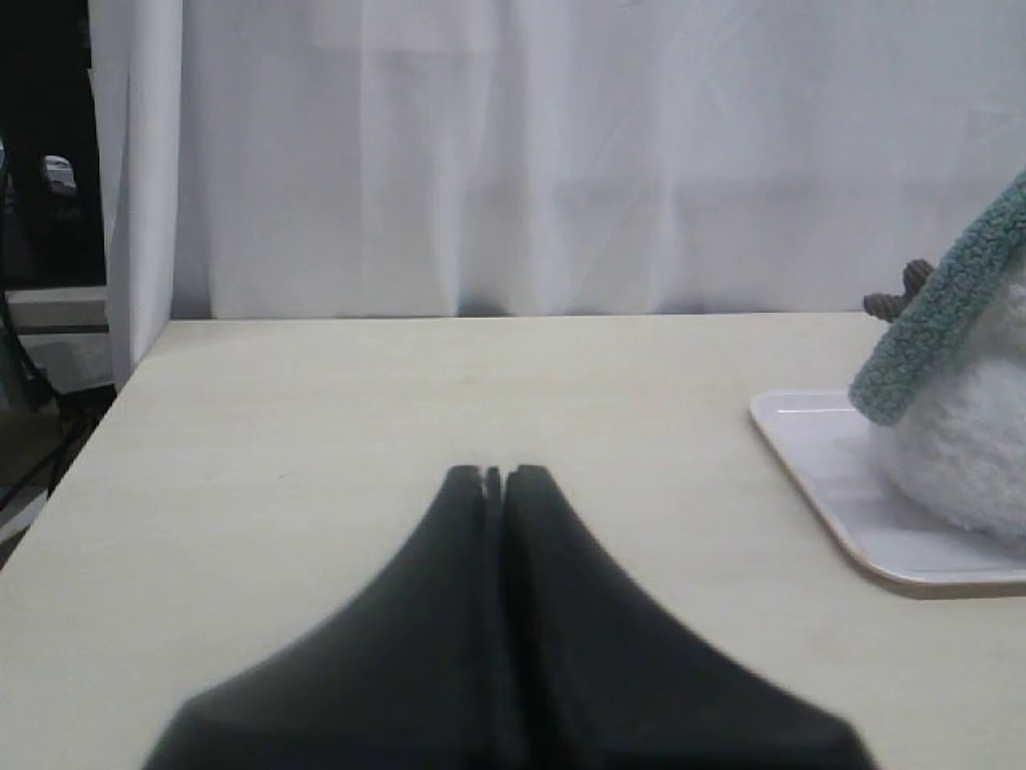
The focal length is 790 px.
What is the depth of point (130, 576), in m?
0.411
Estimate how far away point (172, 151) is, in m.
0.623
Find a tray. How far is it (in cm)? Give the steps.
Location: (832, 496)
Edge pixels: (757, 395), (978, 593)
Apparent span = sqrt((978 - 757)**2 + (593 - 395)**2) = 297 px
Physical span ~ 19.6 cm
Distance from the camera = focal length * physical span / apparent span = 790 * 19.6 / 297 = 52.1 cm
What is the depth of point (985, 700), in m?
0.353
